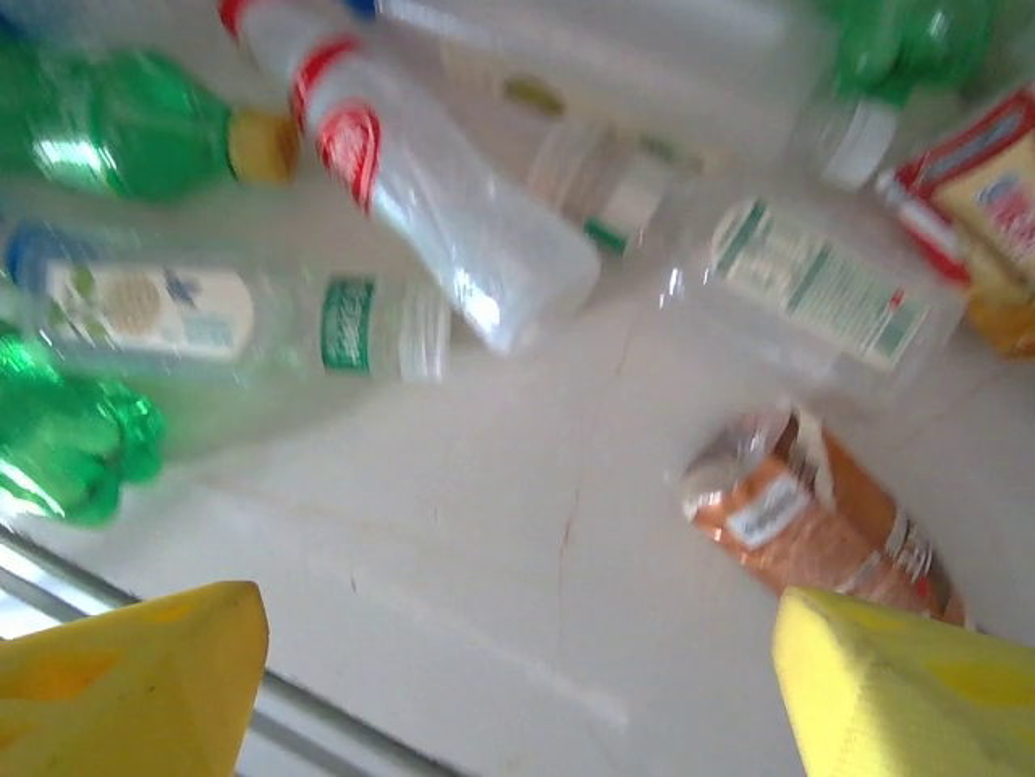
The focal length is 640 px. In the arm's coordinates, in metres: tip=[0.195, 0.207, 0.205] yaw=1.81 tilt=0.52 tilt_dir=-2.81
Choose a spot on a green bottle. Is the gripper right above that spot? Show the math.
Green bottle: at (117, 122)
Where the gripper would land: (544, 485)
Gap right in the picture ≈ -0.164 m
Gap up in the picture ≈ 0.143 m
Picture right, in the arm's axes = (cos(yaw), sin(yaw)) = (cos(1.81), sin(1.81)) = (-0.237, 0.972)
Picture up, in the arm's axes = (-sin(yaw), cos(yaw)) = (-0.972, -0.237)
Move = gap right × picture right + gap up × picture up = -0.164 × (-0.237, 0.972) + 0.143 × (-0.972, -0.237) = (-0.100, -0.193) m
Target = tip + move = (0.195, 0.207) + (-0.100, -0.193) = (0.095, 0.014) m
Length of the move = √((-0.100)² + (-0.193)²) = 0.217 m
Lined up (within 0.02 m)? 0.217 ≥ 0.02, so no
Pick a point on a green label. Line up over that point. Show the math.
Green label: at (346, 303)
Where the gripper would land: (544, 485)
Gap right in the picture ≈ -0.077 m
Gap up in the picture ≈ 0.074 m
Picture right, in the arm's axes = (cos(yaw), sin(yaw)) = (cos(1.81), sin(1.81)) = (-0.237, 0.972)
Picture up, in the arm's axes = (-sin(yaw), cos(yaw)) = (-0.972, -0.237)
Move = gap right × picture right + gap up × picture up = -0.077 × (-0.237, 0.972) + 0.074 × (-0.972, -0.237) = (-0.054, -0.092) m
Target = tip + move = (0.195, 0.207) + (-0.054, -0.092) = (0.141, 0.115) m
Length of the move = √((-0.054)² + (-0.092)²) = 0.107 m
Lined up to begin with (within 0.02 m)? 0.107 ≥ 0.02, so no
